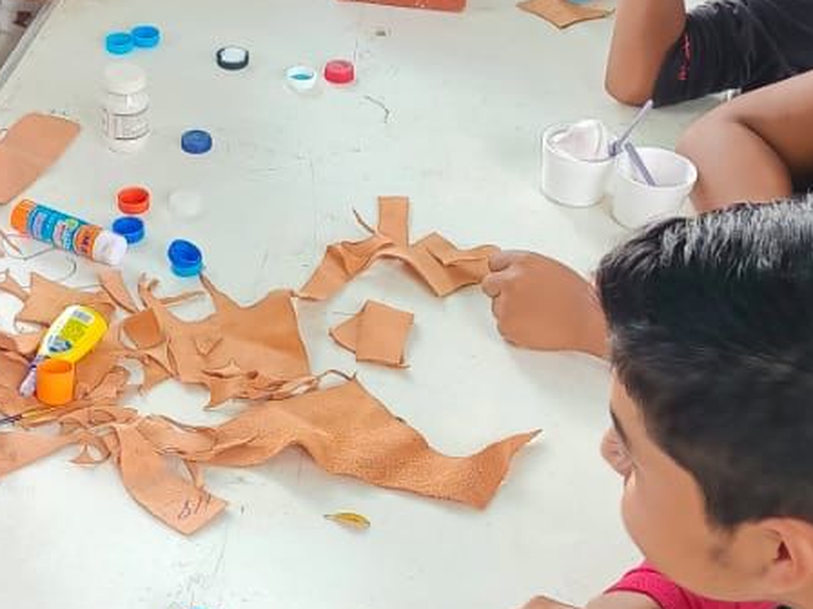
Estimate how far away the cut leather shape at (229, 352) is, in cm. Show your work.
Opposite edges: (120, 338), (304, 340)
True span ≈ 16.9 cm
Span in pixels = √((304 − 120)² + (340 − 338)²) = 184 px
Focal length ≈ 1510 px
Distance from the camera = focal length × true span ÷ span in pixels = 1510 × 16.9 ÷ 184 = 138.7 cm
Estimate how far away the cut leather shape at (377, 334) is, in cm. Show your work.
Opposite edges: (329, 331), (412, 331)
True span ≈ 7.7 cm
Span in pixels = 412 − 329 = 83 px
Distance from the camera = focal length × true span ÷ span in pixels = 1510 × 7.7 ÷ 83 = 140.1 cm
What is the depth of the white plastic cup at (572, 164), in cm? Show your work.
Opposite edges: (578, 121), (577, 209)
True span ≈ 9.4 cm
Span in pixels = √((578 − 577)² + (209 − 121)²) = 88 px
Distance from the camera = focal length × true span ÷ span in pixels = 1510 × 9.4 ÷ 88 = 161.3 cm
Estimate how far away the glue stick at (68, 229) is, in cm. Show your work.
Opposite edges: (9, 212), (126, 255)
True span ≈ 12.3 cm
Span in pixels = √((126 − 9)² + (255 − 212)²) = 125 px
Distance from the camera = focal length × true span ÷ span in pixels = 1510 × 12.3 ÷ 125 = 148.6 cm
